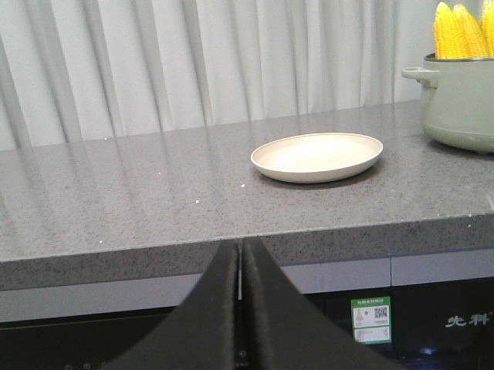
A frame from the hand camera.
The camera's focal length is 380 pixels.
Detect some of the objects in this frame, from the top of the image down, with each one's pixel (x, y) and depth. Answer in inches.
- yellow corn cob: [450, 38]; 23.1 in
- yellow corn cob: [477, 43]; 23.8 in
- white curtain: [71, 70]; 40.1 in
- green cooking pot: [458, 95]; 20.5 in
- beige shallow bowl: [329, 156]; 24.2 in

